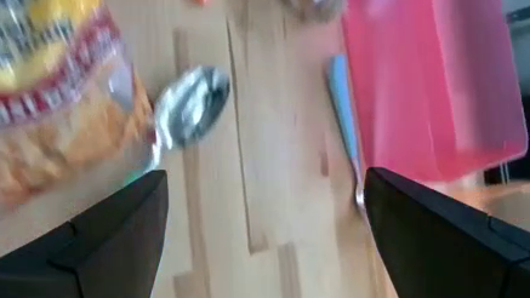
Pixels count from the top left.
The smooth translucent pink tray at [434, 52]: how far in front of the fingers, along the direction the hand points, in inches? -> 13.8
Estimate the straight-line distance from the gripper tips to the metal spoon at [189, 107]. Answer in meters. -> 0.139
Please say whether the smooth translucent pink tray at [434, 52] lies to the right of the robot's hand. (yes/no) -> Yes.
